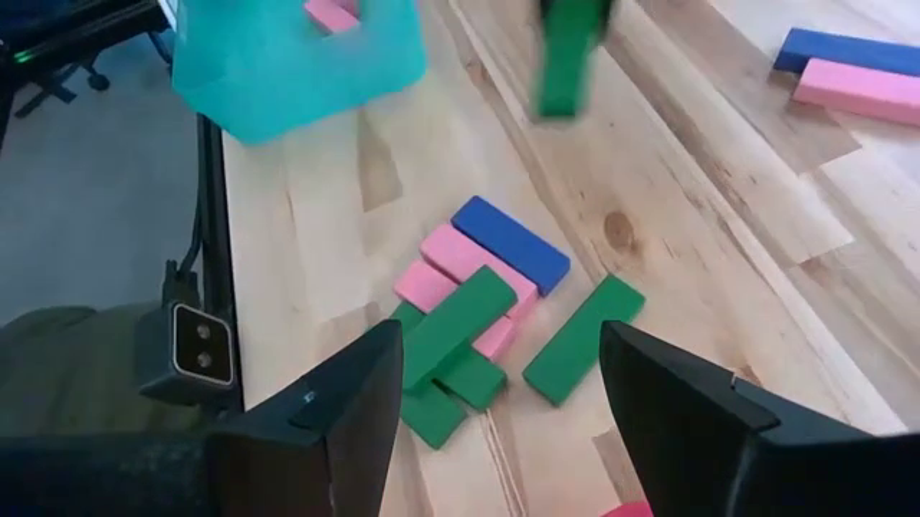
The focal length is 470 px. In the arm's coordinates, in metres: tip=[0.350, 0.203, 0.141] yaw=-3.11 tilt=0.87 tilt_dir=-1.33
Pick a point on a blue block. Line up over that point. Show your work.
Blue block: at (499, 234)
Spot straight below the gripper: (562, 429)
Gap right in the picture ~ -0.027 m
Gap up in the picture ~ 0.109 m
Picture right, in the arm's axes = (cos(yaw), sin(yaw)) = (cos(-3.11), sin(-3.11)) = (-1.000, -0.032)
Picture up, in the arm's axes = (-sin(yaw), cos(yaw)) = (0.032, -1.000)
Move = gap right * picture right + gap up * picture up = -0.027 * (-1.000, -0.032) + 0.109 * (0.032, -1.000) = (0.030, -0.108) m
New position = tip + move = (0.350, 0.203) + (0.030, -0.108) = (0.380, 0.095) m
Length of the move = sqrt(0.030**2 + (-0.108)**2) = 0.112 m
Lined up before moving (within 0.02 m)? 0.112 >= 0.02, so no
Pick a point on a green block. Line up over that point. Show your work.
Green block: at (561, 365)
Spot straight below the gripper: (562, 429)
Gap right in the picture ~ 0.003 m
Gap up in the picture ~ 0.029 m
Picture right, in the arm's axes = (cos(yaw), sin(yaw)) = (cos(-3.11), sin(-3.11)) = (-1.000, -0.032)
Picture up, in the arm's axes = (-sin(yaw), cos(yaw)) = (0.032, -1.000)
Move = gap right * picture right + gap up * picture up = 0.003 * (-1.000, -0.032) + 0.029 * (0.032, -1.000) = (-0.002, -0.029) m
New position = tip + move = (0.350, 0.203) + (-0.002, -0.029) = (0.348, 0.174) m
Length of the move = sqrt((-0.002)**2 + (-0.029)**2) = 0.029 m
Lined up before moving (within 0.02 m)? 0.029 >= 0.02, so no
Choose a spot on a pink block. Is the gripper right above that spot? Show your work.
Pink block: at (877, 94)
Spot straight below the gripper: (562, 429)
Gap right in the picture ~ 0.201 m
Gap up in the picture ~ 0.179 m
Picture right, in the arm's axes = (cos(yaw), sin(yaw)) = (cos(-3.11), sin(-3.11)) = (-1.000, -0.032)
Picture up, in the arm's axes = (-sin(yaw), cos(yaw)) = (0.032, -1.000)
Move = gap right * picture right + gap up * picture up = 0.201 * (-1.000, -0.032) + 0.179 * (0.032, -1.000) = (-0.195, -0.185) m
New position = tip + move = (0.350, 0.203) + (-0.195, -0.185) = (0.155, 0.018) m
Length of the move = sqrt((-0.195)**2 + (-0.185)**2) = 0.269 m
Lined up (within 0.02 m)? 0.269 >= 0.02, so no
